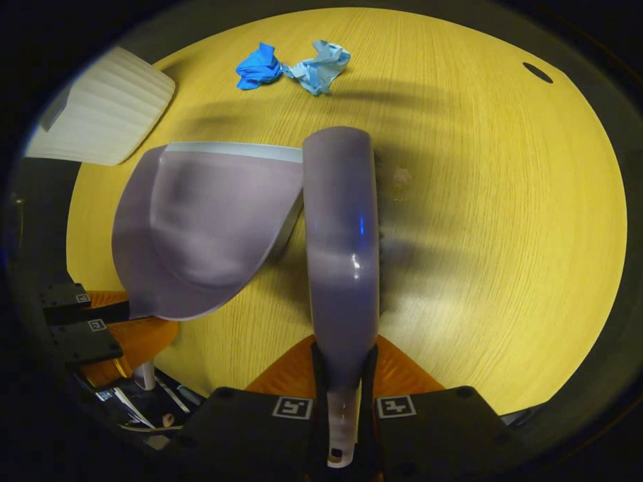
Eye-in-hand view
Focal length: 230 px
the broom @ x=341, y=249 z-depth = 9.7 cm
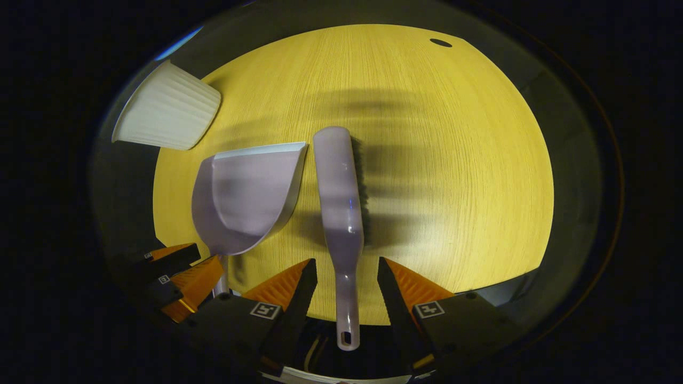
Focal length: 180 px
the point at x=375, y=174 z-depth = 18.1 cm
